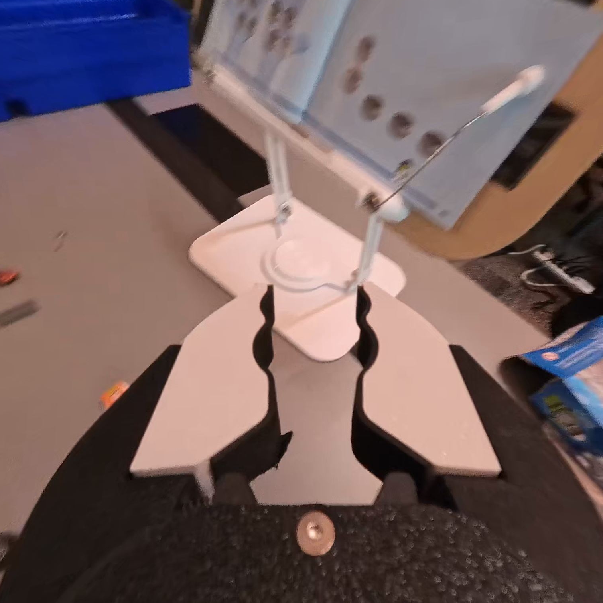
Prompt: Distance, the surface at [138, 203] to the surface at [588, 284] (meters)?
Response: My estimate is 1.641m.

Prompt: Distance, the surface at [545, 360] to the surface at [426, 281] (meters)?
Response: My estimate is 0.149m.

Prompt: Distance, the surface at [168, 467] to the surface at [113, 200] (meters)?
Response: My estimate is 0.458m.

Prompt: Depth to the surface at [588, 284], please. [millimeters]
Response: Close to 1279mm.

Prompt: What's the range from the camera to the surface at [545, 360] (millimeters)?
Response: 296mm from the camera.

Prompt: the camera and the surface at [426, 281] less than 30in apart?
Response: Yes.

